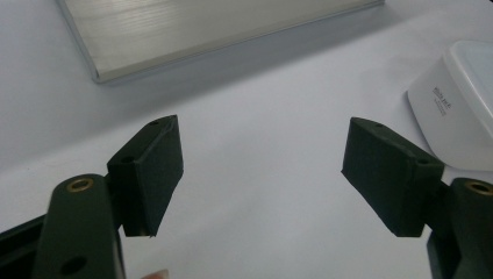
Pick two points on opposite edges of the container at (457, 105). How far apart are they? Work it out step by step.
True size ~ 10.7 cm
Edge pixels: (449, 47), (449, 165)
Size in the image = 165 - 47 = 118 px
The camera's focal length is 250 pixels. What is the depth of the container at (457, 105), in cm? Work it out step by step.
Depth = focal length * true size / size in the image = 250 * 10.7 / 118 = 22.7 cm
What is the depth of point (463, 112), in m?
0.202
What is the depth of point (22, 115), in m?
0.181
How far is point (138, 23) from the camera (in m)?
0.231
